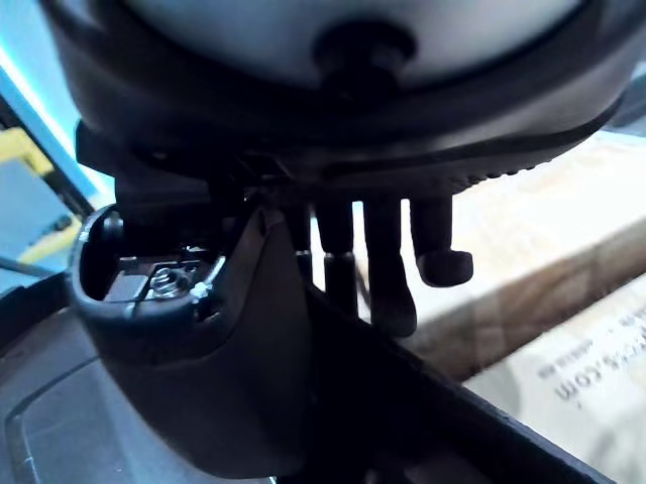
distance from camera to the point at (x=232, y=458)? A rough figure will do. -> about 0.07 m
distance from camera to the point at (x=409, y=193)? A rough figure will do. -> about 0.08 m
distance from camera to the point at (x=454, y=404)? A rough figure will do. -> about 0.07 m
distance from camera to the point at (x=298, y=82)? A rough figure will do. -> about 0.05 m
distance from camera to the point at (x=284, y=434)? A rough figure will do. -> about 0.07 m
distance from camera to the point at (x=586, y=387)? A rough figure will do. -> about 0.11 m
